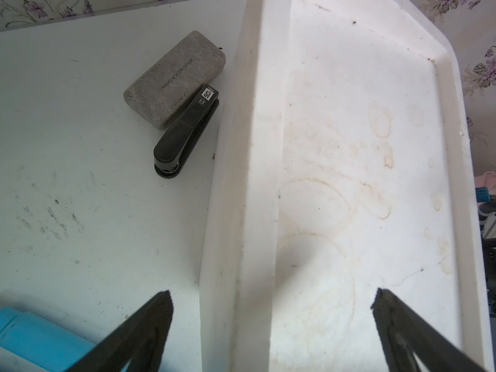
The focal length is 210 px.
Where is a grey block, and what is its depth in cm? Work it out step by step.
Location: (161, 92)
Endpoints: (140, 114), (211, 42)
Size in pixels = √((211 − 140)² + (114 − 42)²) = 101 px
True size ≈ 16.1 cm
Depth = focal length × true size ÷ size in pixels = 210 × 16.1 ÷ 101 = 33.5 cm
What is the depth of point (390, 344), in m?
0.085
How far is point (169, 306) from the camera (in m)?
0.092
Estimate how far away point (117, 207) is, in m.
0.295
